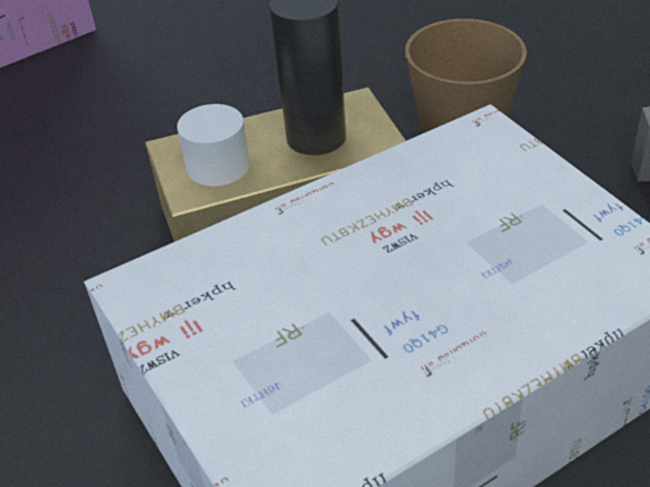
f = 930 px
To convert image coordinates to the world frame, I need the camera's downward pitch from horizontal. 43 degrees
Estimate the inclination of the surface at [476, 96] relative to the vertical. 9 degrees
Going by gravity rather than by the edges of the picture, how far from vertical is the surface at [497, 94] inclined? 9 degrees
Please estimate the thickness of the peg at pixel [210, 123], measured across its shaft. 2.2 centimeters
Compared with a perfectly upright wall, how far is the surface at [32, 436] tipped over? 90 degrees
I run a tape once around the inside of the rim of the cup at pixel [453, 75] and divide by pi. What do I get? 4.3 centimeters
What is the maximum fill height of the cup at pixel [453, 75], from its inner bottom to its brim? 3.4 centimeters
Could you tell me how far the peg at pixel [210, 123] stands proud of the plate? 1.8 centimeters
